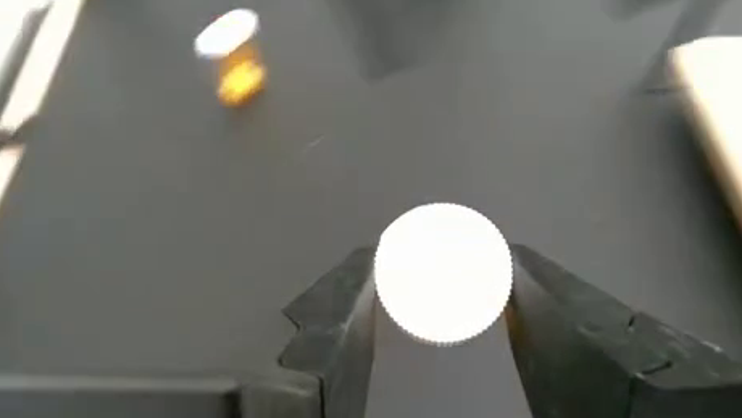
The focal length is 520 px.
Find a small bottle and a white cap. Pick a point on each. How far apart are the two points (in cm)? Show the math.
Small bottle: at (225, 44), depth ≈ 36.3 cm
White cap: at (442, 262), depth ≈ 9.9 cm
Offset across the image ≈ 16.4 cm
Depth offset = 36.3 - 9.9 = 26.4 cm
Distance = √(offset across the image² + depth offset²) = √(16.4² + 26.4²) = 31.1 cm
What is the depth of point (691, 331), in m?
0.32
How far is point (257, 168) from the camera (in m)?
0.37
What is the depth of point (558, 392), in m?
0.08
